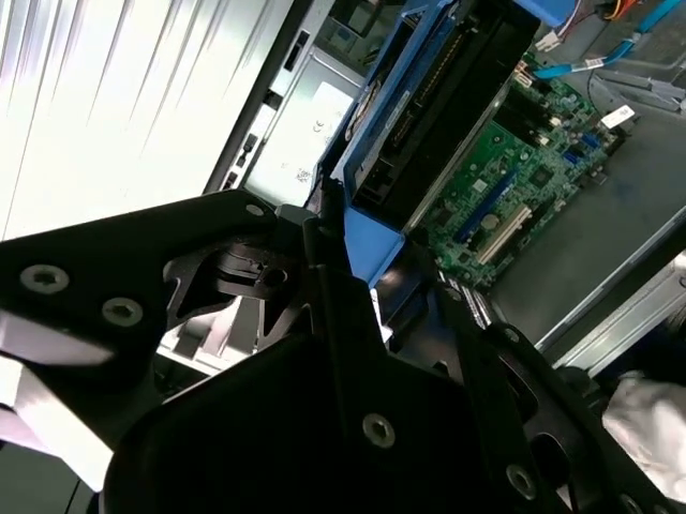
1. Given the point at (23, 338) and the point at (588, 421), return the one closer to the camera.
point at (23, 338)
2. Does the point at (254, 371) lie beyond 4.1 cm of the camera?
yep
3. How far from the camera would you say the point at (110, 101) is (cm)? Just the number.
45.6
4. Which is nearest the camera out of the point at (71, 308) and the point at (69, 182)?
point at (71, 308)
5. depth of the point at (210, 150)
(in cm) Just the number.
30.9
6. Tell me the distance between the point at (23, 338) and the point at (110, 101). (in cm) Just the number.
47.9
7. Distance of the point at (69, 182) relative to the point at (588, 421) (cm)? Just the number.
57.1
